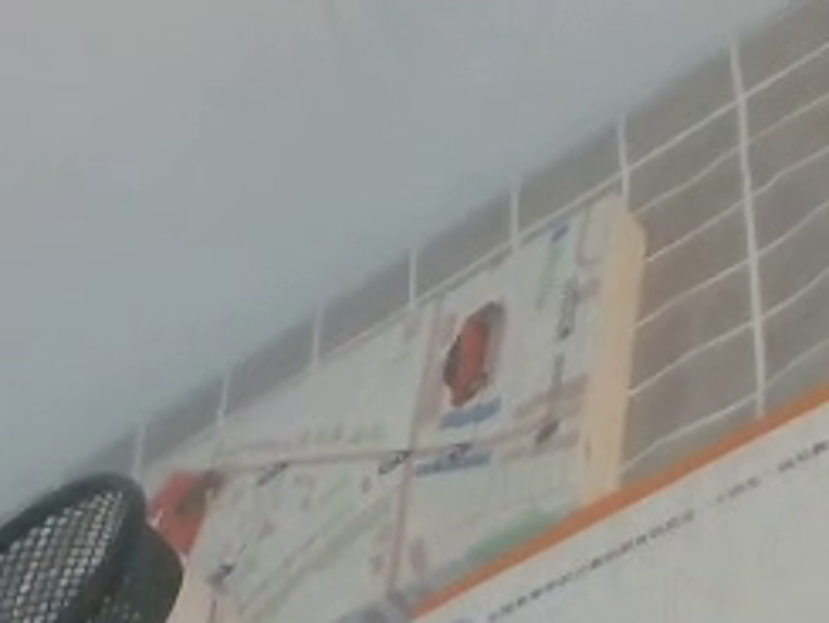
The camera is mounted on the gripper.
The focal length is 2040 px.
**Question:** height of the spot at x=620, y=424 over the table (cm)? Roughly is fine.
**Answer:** ~0 centimeters

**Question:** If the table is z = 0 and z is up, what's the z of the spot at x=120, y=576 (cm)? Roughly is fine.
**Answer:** ~9 centimeters

